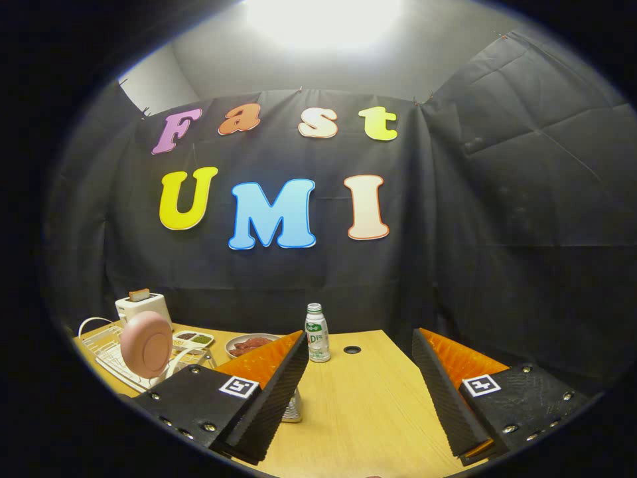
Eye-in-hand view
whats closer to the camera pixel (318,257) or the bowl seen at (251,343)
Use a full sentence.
Measured from the camera, the closer of pixel (318,257) and the bowl seen at (251,343) is the bowl seen at (251,343).
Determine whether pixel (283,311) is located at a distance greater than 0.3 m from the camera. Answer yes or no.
Yes.
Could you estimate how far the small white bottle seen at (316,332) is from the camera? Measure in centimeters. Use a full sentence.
The camera is separated from the small white bottle seen at (316,332) by 50 cm.
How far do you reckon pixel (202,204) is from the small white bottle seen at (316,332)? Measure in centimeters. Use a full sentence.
The straight-line distance between pixel (202,204) and the small white bottle seen at (316,332) is 74 cm.
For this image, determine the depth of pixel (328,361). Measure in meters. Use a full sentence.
In this image, the depth of pixel (328,361) is roughly 0.49 m.
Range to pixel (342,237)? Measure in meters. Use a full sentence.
From the viewpoint of this photo, pixel (342,237) is 0.83 m away.
